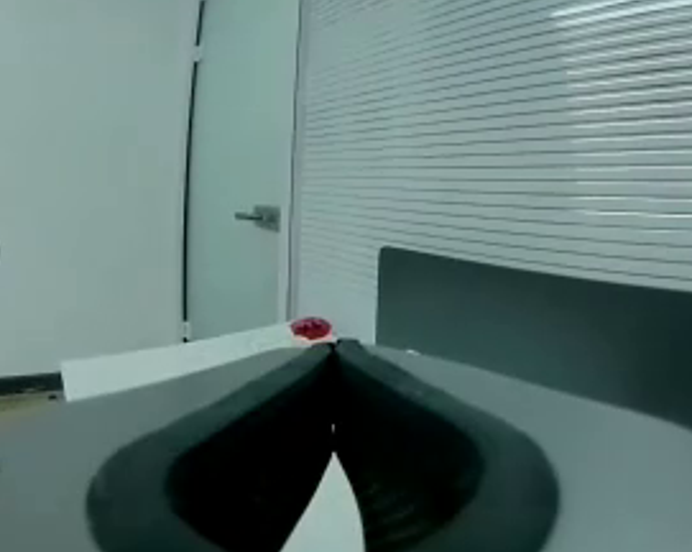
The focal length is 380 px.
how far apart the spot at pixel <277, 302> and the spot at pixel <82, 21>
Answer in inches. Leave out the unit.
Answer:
58.9
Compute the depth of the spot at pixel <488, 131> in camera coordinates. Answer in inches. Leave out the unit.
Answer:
24.0
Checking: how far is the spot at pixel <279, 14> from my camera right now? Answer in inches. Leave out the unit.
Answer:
39.8
